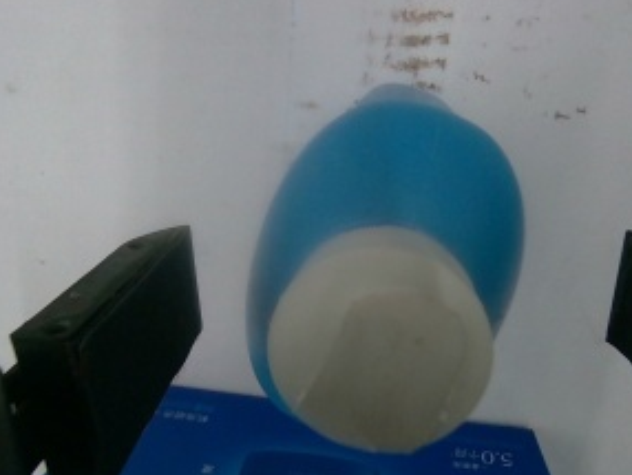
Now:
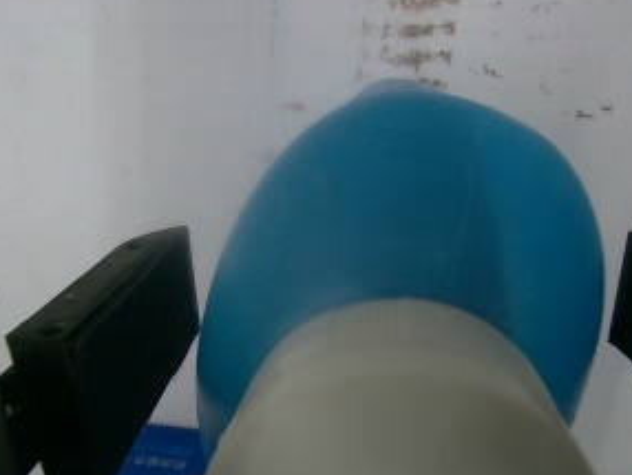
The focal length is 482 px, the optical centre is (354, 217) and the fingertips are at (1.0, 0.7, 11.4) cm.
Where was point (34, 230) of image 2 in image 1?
[77, 211]
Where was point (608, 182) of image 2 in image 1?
[583, 176]
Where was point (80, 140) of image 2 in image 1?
[118, 132]
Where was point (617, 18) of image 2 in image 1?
[590, 32]
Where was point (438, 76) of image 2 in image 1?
[434, 80]
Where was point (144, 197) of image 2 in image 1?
[175, 185]
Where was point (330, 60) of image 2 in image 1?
[340, 66]
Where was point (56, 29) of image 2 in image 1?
[98, 34]
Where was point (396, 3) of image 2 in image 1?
[398, 17]
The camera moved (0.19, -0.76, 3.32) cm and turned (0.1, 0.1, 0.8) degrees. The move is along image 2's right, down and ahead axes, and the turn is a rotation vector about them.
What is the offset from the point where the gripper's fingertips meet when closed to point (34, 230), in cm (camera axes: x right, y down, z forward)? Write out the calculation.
Match in image 1: (77, 211)
Lens distortion: small
Corrected for the turn = (77, 211) rotated by (-0.1, -0.1, -0.8) degrees = (76, 216)
Parallax in x = 76 - 34 = 42 px
Pixels from centre = 76 - 354 = -278 px
Depth = (focal length * move right - pixels from centre * move ahead) / parallax = (482 * 0.19 - (-278) * 3.32) / 42 = (91.58 - (-922.96)) / 42 = 1014.54 / 42 = 24.2 cm
Right of the camera: about -16.2 cm
Down from the camera: about 0.7 cm
Offset = (right, down, depth) - fingertips = (-16.2, 0.7, 24.2) - (1.0, 0.7, 11.4) = (-17.2, 0.0, 12.8) cm
Would the fingertips close on that exact spot? no
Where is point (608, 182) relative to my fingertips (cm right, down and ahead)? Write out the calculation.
Match in image 1: (583, 176)
Lens distortion: small
Corrected for the turn = (583, 176) rotated by (-0.1, -0.1, -0.8) degrees = (581, 174)
Parallax in x = 581 - 608 = -27 px
Pixels from centre = 581 - 354 = 227 px
Depth = (focal length * move right - pixels from centre * move ahead) / parallax = (482 * 0.19 - 227 * 3.32) / (-27) = (91.58 - 753.64) / (-27) = -662.06 / (-27) = 24.5 cm
Right of the camera = (x - centre x) * depth / focal length = (608 - 354) * 24.5 / 482 = 12.9 cm
Down from the camera = (y - centre y) * depth / focal length = (182 - 217) * 24.5 / 482 = -1.8 cm
Offset = (right, down, depth) - fingertips = (12.9, -1.8, 24.5) - (1.0, 0.7, 11.4) = (11.9, -2.5, 13.1) cm
Would the fingertips close on that exact spot? no
